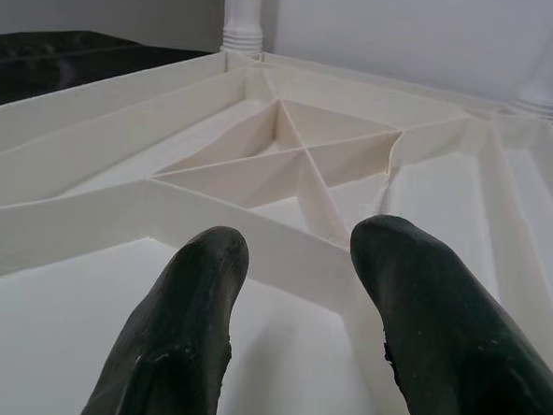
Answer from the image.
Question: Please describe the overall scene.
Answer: Two dark gripper fingers extend from the bottom of the view over a white plastic piece divided by raised ribs. White posts with ridged bases stand at the far side of the piece. A pale surface fills the background, and a black object is visible at the upper left.

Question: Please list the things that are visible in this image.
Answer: The image shows a white plastic piece with raised ribs, two dark gripper fingertips, white ridged posts and a black object in the background.

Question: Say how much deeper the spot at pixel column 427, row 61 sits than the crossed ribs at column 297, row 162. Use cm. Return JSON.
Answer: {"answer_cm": 16}

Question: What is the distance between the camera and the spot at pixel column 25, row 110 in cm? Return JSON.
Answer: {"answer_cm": 20}

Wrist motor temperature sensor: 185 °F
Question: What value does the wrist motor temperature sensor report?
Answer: 185 °F

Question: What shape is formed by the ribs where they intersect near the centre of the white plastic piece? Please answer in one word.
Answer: Cross

